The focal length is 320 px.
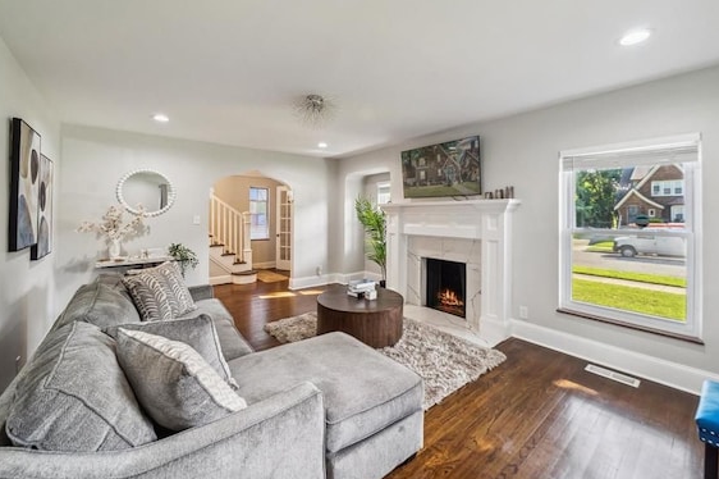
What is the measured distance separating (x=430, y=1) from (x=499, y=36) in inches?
22.9

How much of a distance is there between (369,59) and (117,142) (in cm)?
387

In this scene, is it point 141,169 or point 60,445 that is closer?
point 60,445

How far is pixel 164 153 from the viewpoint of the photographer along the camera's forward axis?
4592 mm

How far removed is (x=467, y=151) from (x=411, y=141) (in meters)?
1.08

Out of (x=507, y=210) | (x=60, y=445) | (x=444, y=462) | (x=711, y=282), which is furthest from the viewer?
(x=507, y=210)

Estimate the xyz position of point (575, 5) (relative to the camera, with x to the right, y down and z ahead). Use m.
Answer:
(1.14, -1.23, 1.64)

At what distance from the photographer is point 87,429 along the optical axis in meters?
0.90

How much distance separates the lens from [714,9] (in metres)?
1.66

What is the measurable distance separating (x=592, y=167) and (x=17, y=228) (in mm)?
4586

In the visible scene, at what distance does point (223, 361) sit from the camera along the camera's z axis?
1.50 m

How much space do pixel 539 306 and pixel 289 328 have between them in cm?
270

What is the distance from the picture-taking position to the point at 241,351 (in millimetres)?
2094

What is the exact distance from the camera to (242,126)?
3.93 meters

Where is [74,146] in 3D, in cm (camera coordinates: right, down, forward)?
(-357, -117, 405)

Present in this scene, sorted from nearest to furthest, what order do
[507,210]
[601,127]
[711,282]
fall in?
[711,282]
[601,127]
[507,210]

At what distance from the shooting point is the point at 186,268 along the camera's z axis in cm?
471

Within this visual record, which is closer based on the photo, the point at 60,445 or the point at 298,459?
the point at 60,445

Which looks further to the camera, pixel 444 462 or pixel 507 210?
pixel 507 210

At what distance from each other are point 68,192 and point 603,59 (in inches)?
225

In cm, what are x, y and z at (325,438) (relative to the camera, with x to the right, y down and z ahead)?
(-14, 84, 139)

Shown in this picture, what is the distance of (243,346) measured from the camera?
7.14ft

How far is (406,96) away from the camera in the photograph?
9.67ft
